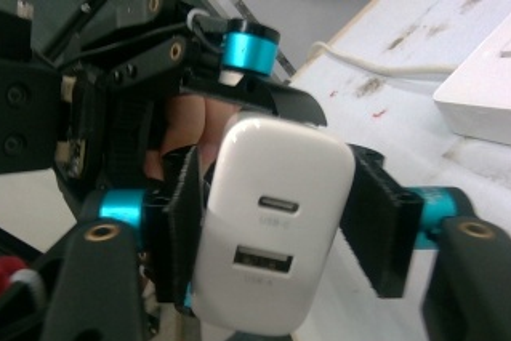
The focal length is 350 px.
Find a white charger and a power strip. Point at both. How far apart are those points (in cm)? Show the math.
White charger: pixel (285, 165), depth ≈ 8.6 cm
Power strip: pixel (506, 98), depth ≈ 17.5 cm
Offset across the image ≈ 13.1 cm
Depth offset = 17.5 − 8.6 = 8.9 cm
Straight-line distance = √(offset across the image² + depth offset²) = √(13.1² + 8.9²) = 15.8 cm
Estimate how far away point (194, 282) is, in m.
0.091
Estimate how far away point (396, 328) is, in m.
0.171
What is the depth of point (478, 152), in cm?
20.3
